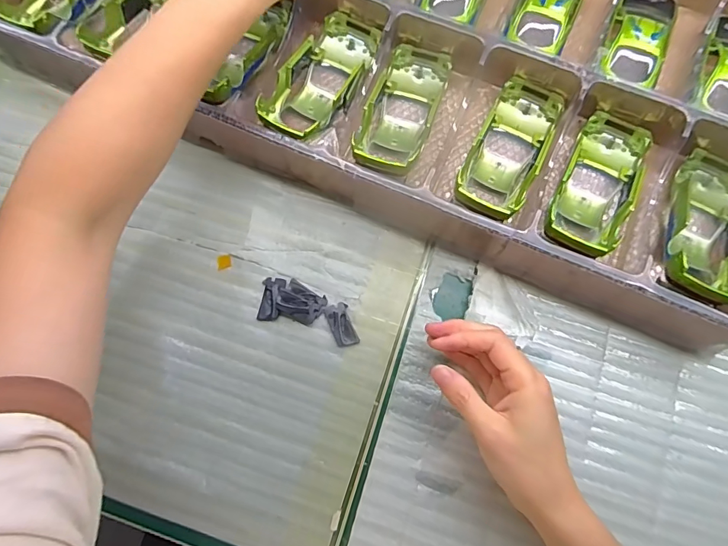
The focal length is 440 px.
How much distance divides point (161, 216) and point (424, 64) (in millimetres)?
262

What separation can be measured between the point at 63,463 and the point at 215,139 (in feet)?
0.84

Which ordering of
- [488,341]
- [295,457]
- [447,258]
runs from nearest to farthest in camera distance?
[488,341], [295,457], [447,258]

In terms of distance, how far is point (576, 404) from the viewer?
322 millimetres

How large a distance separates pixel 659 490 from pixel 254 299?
324mm

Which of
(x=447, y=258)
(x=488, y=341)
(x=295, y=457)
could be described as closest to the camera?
(x=488, y=341)

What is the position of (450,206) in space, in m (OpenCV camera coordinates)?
(0.062, -0.047, 0.312)

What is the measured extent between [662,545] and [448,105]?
1.206ft

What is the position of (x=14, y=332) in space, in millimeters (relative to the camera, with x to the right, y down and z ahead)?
(-163, 28, 204)

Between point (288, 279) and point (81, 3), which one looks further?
point (81, 3)

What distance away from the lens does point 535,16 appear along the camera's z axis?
0.37 metres

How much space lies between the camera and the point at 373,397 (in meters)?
0.33

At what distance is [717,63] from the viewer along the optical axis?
356 mm

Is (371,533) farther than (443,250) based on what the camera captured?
No

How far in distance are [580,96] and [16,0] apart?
0.48m

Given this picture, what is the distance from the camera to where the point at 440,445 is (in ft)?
1.04

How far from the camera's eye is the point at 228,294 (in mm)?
347

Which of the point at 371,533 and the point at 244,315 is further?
the point at 244,315

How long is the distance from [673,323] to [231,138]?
35.3cm

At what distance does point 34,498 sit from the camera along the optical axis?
0.18 m

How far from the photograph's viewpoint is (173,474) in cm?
31.7

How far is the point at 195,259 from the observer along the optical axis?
0.35m

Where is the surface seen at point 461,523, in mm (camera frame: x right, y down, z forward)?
(68, 173, 304)
